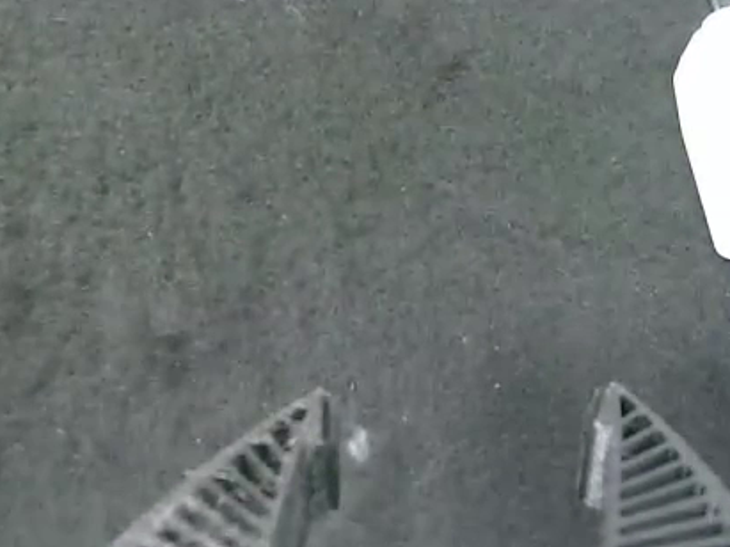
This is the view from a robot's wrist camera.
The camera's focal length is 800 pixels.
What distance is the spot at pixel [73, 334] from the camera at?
186 mm
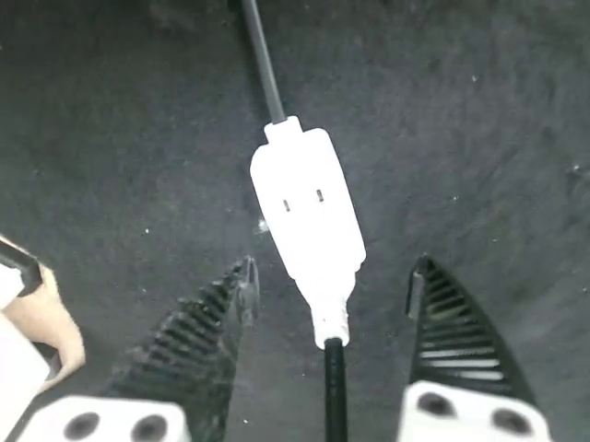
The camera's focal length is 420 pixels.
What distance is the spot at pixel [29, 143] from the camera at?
149 mm
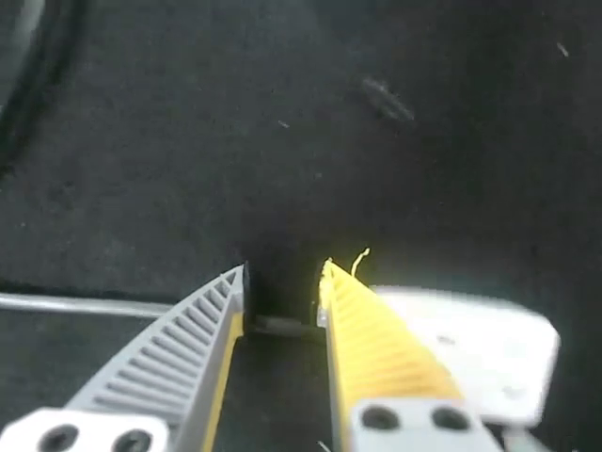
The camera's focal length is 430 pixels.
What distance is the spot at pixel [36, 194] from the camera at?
121 mm
